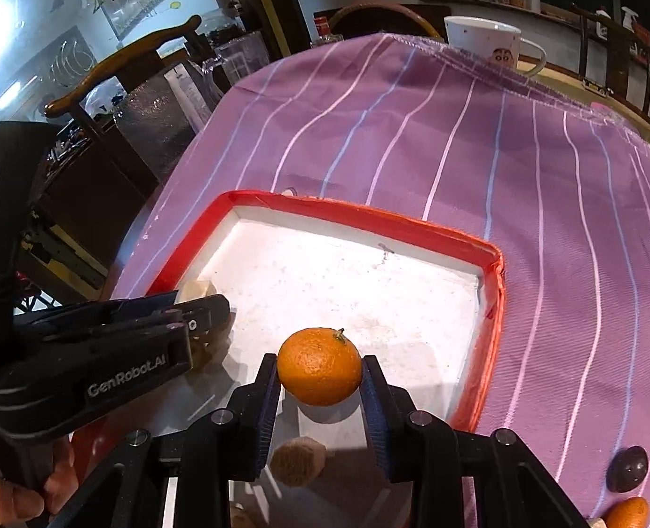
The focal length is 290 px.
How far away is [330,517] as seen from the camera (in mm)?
98

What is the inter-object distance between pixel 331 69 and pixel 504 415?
0.349 metres

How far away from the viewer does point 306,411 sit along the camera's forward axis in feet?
0.440

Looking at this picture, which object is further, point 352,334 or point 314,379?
point 352,334

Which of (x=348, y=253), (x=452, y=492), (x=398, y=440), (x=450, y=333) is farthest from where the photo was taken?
(x=348, y=253)

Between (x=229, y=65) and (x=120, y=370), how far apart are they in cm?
48.0

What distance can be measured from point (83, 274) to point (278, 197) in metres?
1.155

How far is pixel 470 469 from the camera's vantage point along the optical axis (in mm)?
58

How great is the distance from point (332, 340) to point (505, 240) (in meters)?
0.132

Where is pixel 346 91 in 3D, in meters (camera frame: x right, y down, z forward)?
(0.025, -0.193, 0.282)

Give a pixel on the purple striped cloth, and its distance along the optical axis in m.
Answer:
(462, 151), 0.212 m

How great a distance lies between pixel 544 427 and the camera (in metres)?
0.095

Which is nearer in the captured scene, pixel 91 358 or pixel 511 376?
pixel 91 358

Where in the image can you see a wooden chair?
(123, 66)

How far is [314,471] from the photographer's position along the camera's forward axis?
0.312ft

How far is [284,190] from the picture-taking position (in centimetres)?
22.9

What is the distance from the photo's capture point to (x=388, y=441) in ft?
0.223

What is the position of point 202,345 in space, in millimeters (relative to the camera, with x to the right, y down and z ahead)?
(-77, 50, 166)

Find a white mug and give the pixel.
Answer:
(486, 41)

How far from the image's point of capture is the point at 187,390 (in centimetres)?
15.5

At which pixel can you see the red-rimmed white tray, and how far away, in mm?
(415, 226), 154 mm
